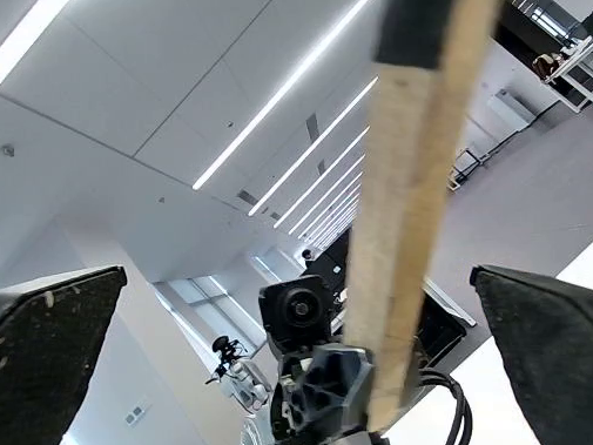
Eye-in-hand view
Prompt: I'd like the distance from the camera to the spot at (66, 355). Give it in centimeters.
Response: about 7.6 cm

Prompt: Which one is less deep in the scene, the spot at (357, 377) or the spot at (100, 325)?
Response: the spot at (100, 325)

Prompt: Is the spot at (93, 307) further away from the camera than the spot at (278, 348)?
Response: no

